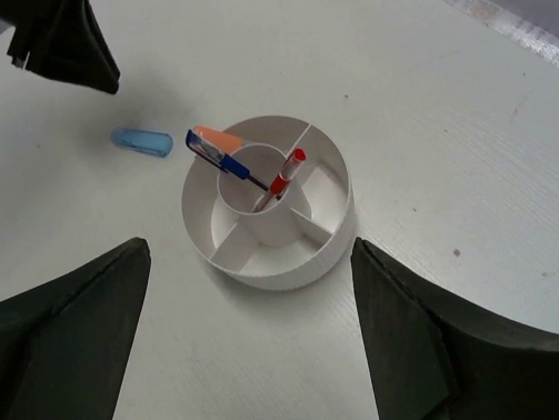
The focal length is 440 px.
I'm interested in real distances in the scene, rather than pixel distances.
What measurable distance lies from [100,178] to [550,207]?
489 millimetres

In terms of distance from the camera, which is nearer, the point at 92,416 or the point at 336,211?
the point at 92,416

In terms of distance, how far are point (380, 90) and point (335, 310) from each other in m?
0.247

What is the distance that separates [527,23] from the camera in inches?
19.11

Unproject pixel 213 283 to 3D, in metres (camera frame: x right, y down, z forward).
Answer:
(-0.068, 0.076, 0.450)

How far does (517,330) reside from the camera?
0.076m

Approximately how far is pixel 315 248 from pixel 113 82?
26.0cm

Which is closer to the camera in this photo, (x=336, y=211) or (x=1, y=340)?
(x=1, y=340)

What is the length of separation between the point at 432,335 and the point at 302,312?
0.349 m

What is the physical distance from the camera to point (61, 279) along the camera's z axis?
4.06 inches

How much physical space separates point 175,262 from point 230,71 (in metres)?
0.248

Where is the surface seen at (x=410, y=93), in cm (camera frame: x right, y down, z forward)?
(14.3, -12.7, 47.6)

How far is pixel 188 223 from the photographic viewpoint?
0.385m

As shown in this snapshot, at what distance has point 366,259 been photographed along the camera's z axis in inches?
5.14

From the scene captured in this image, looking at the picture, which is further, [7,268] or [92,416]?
[7,268]

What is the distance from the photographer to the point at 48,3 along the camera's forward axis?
351mm

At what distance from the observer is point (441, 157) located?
0.443 meters

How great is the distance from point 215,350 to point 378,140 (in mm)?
273

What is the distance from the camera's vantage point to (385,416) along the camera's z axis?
0.364 ft

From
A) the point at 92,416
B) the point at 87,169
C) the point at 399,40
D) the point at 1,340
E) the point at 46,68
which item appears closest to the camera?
the point at 1,340

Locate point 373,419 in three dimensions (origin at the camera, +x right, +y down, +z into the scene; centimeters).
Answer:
(8.1, 17.9, 37.5)

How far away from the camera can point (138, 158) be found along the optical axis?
52.9cm

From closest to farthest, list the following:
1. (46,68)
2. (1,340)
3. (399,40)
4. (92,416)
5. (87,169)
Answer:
(1,340), (92,416), (46,68), (399,40), (87,169)
